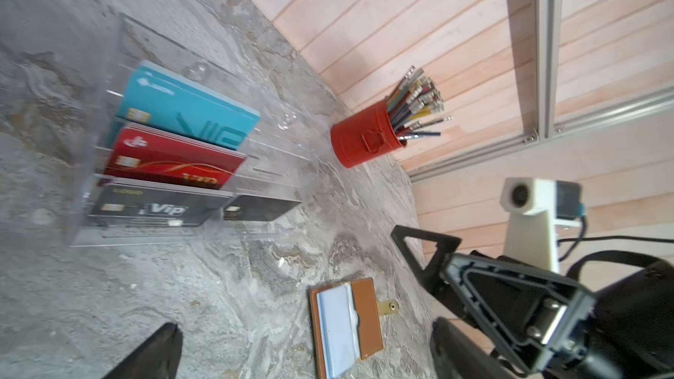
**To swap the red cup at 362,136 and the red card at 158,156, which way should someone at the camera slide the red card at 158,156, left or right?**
right

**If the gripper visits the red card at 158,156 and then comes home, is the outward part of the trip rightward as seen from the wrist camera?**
no

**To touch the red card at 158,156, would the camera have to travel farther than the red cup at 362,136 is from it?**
no

